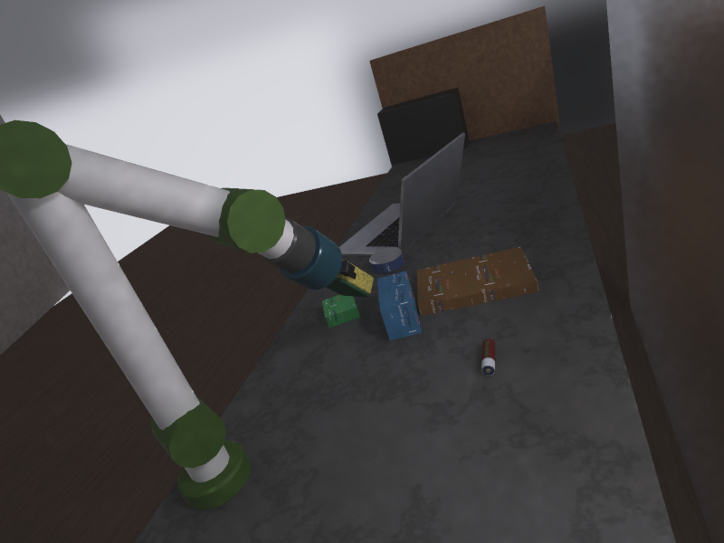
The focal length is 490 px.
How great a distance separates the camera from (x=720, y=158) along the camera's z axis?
0.855 m

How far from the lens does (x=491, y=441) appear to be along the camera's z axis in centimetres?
66.5

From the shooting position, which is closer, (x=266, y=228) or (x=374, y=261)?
(x=266, y=228)

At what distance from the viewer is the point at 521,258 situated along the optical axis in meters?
1.030

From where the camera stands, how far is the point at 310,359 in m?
0.972

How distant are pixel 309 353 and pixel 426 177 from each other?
54.1cm

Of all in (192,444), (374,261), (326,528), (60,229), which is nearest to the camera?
(60,229)

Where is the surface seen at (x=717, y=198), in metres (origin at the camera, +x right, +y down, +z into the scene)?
(0.649, -0.133, 0.903)

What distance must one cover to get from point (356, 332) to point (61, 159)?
0.627m

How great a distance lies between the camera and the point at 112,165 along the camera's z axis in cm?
55.2

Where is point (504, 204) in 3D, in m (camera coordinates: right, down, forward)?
(0.398, -0.188, 1.379)

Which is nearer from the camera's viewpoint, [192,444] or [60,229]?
[60,229]

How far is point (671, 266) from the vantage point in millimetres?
1351

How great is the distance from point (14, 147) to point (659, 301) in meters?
1.717

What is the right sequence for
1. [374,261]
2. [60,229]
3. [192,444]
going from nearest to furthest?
[60,229] → [192,444] → [374,261]

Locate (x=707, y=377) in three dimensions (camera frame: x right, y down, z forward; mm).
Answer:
(801, 247, 1146)

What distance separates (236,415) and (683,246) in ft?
3.575

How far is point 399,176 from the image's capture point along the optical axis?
76.24 inches

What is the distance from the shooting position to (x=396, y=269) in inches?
47.43

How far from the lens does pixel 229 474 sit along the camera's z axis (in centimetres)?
70.6

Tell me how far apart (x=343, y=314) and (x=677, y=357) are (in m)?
1.043

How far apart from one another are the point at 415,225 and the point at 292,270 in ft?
2.072

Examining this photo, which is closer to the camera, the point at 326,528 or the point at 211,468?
the point at 326,528
